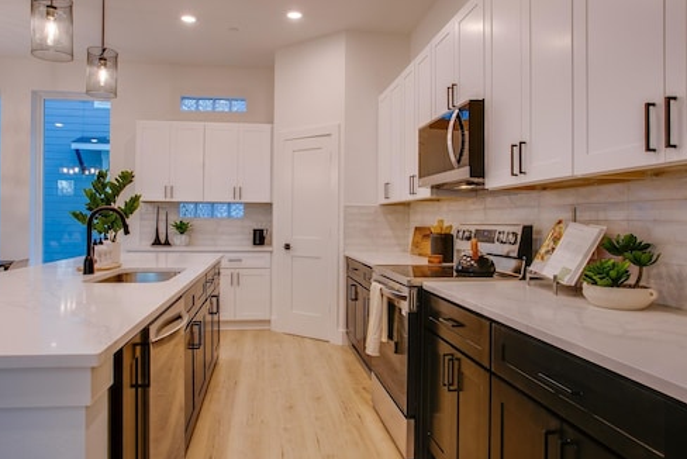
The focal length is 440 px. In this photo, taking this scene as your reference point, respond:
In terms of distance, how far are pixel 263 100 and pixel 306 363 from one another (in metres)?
3.48

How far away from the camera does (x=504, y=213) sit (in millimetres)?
2758

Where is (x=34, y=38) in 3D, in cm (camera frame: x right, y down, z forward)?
(-166, -102, 223)

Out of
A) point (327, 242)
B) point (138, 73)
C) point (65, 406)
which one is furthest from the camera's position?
point (138, 73)

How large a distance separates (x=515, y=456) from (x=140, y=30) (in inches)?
194

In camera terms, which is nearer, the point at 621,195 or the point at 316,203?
the point at 621,195

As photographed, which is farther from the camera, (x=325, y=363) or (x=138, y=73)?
(x=138, y=73)

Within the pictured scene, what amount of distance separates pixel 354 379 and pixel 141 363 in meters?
2.34

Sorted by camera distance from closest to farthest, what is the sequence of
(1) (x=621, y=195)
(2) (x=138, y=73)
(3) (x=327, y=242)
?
(1) (x=621, y=195)
(3) (x=327, y=242)
(2) (x=138, y=73)

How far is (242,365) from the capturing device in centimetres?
366

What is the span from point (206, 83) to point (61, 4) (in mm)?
3298

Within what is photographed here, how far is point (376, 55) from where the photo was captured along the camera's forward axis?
456 centimetres

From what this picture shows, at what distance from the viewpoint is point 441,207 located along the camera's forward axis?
3.75 meters

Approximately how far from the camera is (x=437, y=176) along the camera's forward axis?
8.92 feet

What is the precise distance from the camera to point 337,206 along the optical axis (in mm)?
4431

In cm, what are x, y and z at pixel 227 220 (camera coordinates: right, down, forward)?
(-148, -12, 544)

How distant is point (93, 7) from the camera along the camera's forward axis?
155 inches

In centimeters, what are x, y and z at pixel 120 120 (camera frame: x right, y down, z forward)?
(-280, -137, 528)

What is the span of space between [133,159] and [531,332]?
206 inches

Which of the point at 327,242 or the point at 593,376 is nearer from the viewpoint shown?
the point at 593,376

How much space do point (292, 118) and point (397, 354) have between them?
320 cm

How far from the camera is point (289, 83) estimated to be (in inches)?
190

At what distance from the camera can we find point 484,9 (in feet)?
7.58
